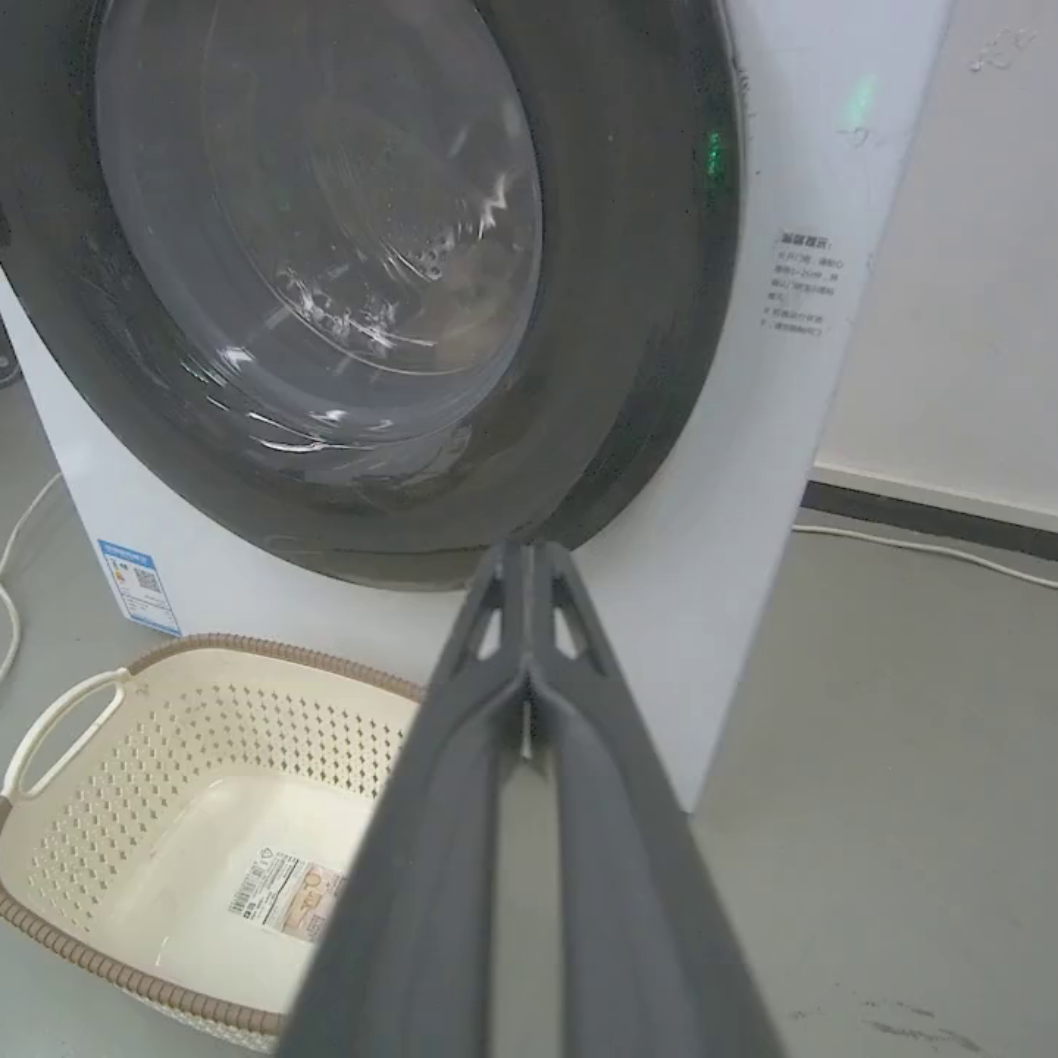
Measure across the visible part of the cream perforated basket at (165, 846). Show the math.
Physical span: about 25.1 cm
Edges: (109, 982), (253, 639)
Span in the image = sqrt((253 - 109)^2 + (982 - 639)^2) = 372 px
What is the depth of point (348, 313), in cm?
49.8
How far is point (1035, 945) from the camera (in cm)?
55.1
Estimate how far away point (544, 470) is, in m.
0.400
